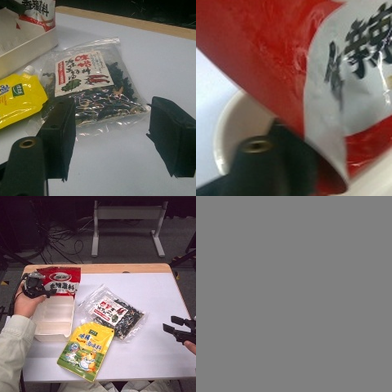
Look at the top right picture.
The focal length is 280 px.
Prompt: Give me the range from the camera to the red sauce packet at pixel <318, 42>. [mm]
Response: approx. 80 mm

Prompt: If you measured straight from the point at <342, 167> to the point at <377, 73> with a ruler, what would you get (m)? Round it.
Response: approx. 0.04 m

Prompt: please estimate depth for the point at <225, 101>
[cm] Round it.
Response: approx. 22 cm

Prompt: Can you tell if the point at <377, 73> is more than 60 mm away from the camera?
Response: yes

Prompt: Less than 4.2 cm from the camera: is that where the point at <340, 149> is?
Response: no

